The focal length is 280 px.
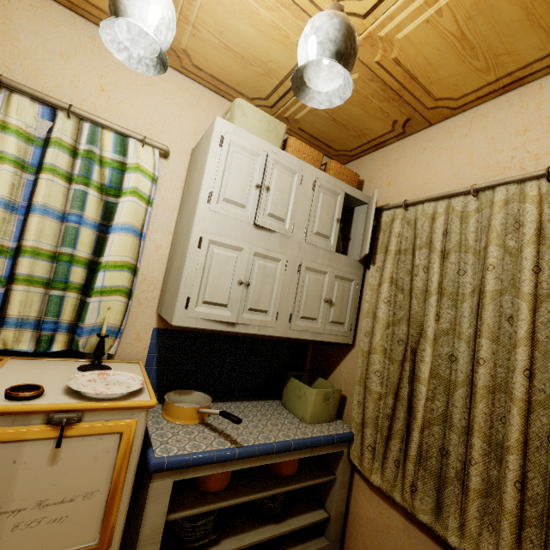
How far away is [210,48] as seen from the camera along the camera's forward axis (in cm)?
159

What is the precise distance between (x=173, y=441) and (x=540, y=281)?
180cm

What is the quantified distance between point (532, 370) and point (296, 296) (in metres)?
1.14

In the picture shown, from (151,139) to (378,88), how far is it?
1387 mm

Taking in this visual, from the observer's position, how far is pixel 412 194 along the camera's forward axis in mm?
1893

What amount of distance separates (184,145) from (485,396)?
219 centimetres

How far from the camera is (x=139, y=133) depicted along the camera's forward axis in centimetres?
170

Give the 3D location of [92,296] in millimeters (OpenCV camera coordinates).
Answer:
(-984, 118, 1482)

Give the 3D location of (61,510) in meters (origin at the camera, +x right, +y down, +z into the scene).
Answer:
(-0.78, 0.86, 1.01)

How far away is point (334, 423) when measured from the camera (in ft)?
6.21

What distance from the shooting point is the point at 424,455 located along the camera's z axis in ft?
4.51

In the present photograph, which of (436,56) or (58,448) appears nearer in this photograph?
(58,448)

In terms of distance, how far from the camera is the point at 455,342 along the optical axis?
1422 mm

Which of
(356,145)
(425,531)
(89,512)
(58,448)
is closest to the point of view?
(58,448)

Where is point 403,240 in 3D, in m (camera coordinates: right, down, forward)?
(0.83, -0.22, 1.77)

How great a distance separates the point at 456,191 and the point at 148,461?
202 centimetres

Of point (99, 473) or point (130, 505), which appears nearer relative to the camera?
point (99, 473)

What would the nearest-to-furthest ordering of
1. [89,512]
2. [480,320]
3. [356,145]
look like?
[89,512] → [480,320] → [356,145]

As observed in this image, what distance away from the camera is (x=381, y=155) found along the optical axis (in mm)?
2201

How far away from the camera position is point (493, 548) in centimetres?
113

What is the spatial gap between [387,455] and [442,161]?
183 cm

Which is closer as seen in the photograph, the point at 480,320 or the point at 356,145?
the point at 480,320

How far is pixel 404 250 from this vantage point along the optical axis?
1.77m
